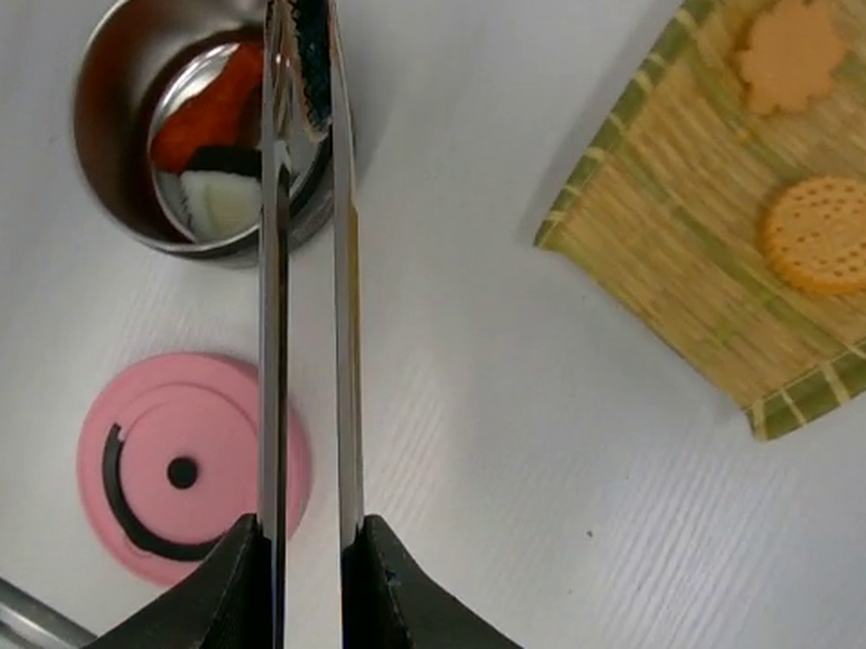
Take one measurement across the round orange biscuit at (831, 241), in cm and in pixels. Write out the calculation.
True size ≈ 4.7 cm
Edge pixels: (831, 178), (831, 293)
Size in pixels = 293 - 178 = 115 px
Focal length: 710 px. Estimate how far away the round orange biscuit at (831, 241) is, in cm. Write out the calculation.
Distance from the camera = focal length × true size / size in pixels = 710 × 4.7 / 115 = 29.0 cm
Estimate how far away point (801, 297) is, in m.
0.282
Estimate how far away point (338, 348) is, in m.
0.348
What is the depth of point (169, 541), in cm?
36.4
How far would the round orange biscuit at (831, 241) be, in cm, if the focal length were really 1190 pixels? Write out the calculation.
Distance from the camera = focal length × true size / size in pixels = 1190 × 4.7 / 115 = 48.6 cm
